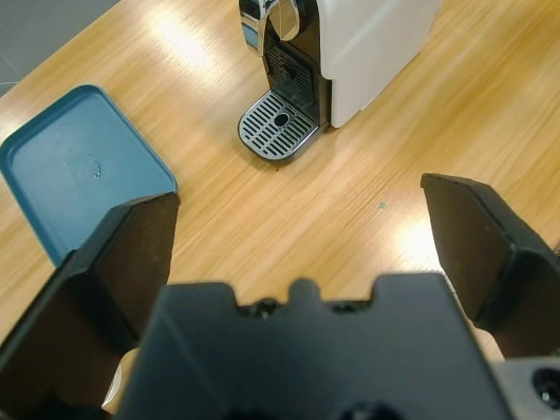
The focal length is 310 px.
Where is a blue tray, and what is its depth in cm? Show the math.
Position in the image: (77, 160)
Opposite edges: (20, 205), (137, 131)
Span in pixels = sqrt((137 - 20)**2 + (205 - 131)**2) = 138 px
Actual span ~ 17.2 cm
Distance from the camera = focal length * actual span / span in pixels = 310 * 17.2 / 138 = 38.6 cm
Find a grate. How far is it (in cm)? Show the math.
Position in the image: (275, 129)
Opposite edges: (254, 151), (294, 107)
Span in pixels = sqrt((294 - 254)**2 + (151 - 107)**2) = 59 px
Actual span ~ 7.3 cm
Distance from the camera = focal length * actual span / span in pixels = 310 * 7.3 / 59 = 38.4 cm
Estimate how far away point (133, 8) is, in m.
0.485
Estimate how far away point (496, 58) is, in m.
0.409
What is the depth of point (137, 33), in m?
0.470
